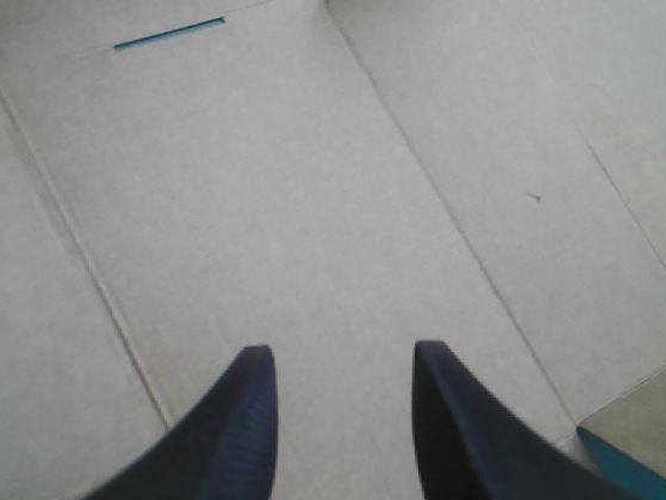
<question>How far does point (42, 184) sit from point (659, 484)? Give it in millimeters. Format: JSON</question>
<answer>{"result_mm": 282}</answer>
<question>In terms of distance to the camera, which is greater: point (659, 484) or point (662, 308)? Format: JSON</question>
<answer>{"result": "point (662, 308)"}</answer>
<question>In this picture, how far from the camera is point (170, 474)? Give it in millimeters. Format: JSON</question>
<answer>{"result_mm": 75}</answer>
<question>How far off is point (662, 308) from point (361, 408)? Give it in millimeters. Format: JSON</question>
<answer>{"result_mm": 180}</answer>
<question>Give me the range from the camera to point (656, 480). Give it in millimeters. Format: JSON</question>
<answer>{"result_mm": 250}</answer>
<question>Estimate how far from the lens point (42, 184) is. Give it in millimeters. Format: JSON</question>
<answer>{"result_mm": 246}</answer>
